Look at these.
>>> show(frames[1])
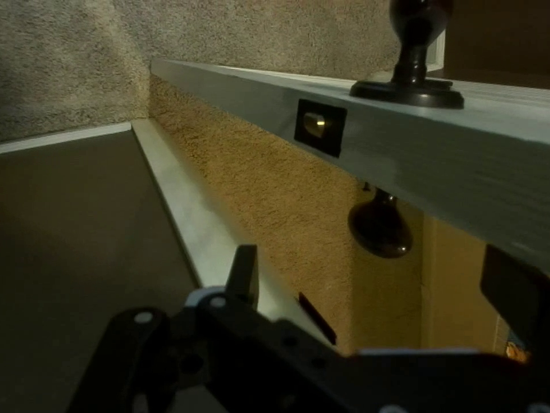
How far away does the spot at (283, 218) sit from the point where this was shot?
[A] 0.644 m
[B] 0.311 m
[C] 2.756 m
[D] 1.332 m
D
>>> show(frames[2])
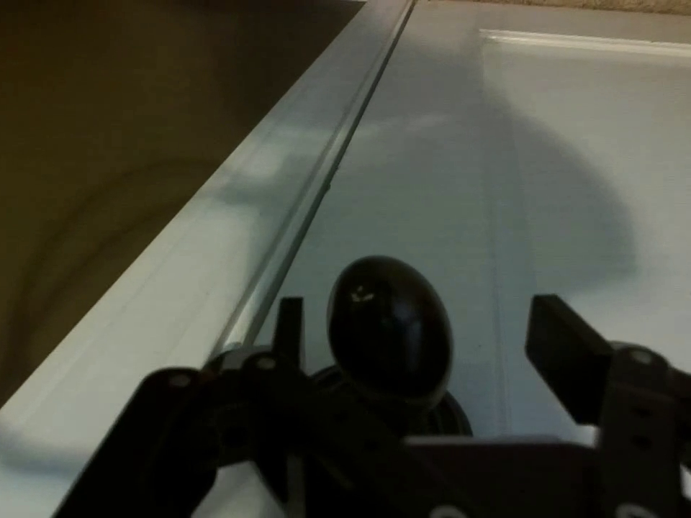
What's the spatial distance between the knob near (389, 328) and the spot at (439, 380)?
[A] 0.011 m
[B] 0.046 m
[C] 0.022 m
C
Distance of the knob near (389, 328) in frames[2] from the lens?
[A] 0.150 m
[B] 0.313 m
A
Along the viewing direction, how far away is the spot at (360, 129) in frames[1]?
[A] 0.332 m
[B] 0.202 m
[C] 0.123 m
B
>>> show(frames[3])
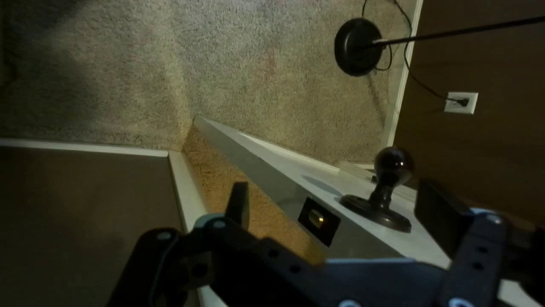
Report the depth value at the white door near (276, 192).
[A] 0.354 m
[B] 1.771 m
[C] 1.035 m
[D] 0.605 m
A
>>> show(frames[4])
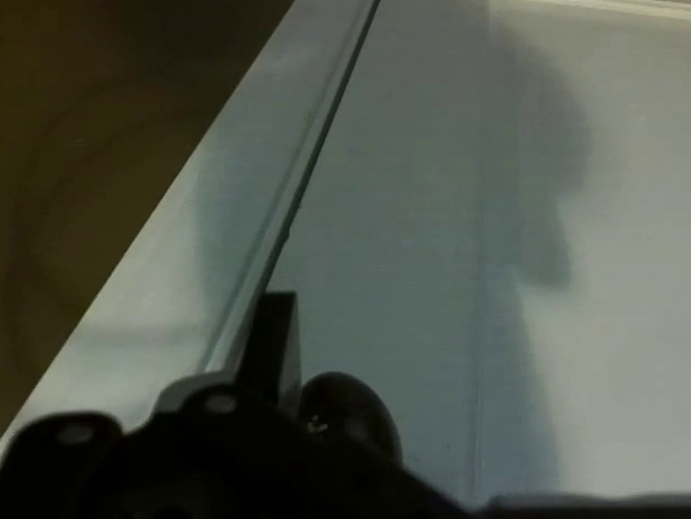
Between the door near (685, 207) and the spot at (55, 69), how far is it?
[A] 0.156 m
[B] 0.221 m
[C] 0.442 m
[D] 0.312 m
C
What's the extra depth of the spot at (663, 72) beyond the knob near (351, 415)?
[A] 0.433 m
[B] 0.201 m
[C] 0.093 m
A
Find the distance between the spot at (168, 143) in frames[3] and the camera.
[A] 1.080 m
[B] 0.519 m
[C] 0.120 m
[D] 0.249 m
A
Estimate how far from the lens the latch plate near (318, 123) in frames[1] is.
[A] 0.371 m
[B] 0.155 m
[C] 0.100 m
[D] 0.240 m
D
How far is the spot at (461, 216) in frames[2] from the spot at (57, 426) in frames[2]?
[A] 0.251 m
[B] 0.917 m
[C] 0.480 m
A
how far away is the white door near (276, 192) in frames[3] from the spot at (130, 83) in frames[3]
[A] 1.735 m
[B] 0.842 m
B
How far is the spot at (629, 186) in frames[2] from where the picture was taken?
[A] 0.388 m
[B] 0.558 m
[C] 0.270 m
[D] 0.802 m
A
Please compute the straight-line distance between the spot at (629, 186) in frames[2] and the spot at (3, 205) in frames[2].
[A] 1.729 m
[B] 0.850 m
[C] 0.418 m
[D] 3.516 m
C
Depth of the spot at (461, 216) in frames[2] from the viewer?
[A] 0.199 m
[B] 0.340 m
B
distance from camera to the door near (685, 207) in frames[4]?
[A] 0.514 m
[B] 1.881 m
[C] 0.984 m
A
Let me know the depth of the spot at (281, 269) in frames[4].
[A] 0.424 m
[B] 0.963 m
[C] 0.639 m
A
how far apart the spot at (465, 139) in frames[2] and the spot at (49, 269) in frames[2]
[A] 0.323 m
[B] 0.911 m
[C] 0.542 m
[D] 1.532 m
A
